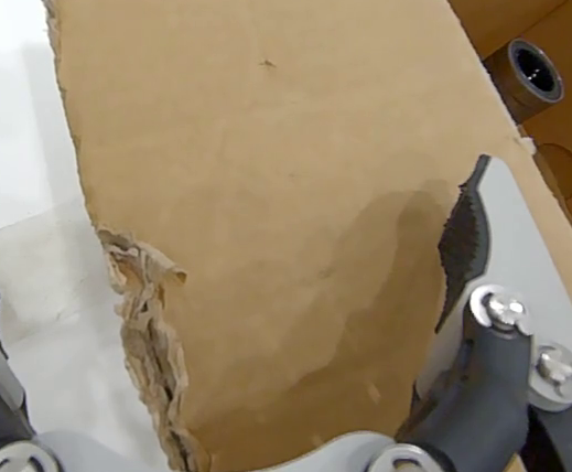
Pixel (22, 202) appears at a camera distance of 22.9 cm.
Pixel (141, 322) and pixel (451, 328) differ in depth, and the closer of them is pixel (451, 328).
The distance from the camera to pixel (234, 89) comes out to 12.5 cm.
Measured in 3D, the distance from pixel (451, 328) to pixel (234, 89) is 7.1 cm.
Pixel (153, 165) sits 11.6 cm from the camera.
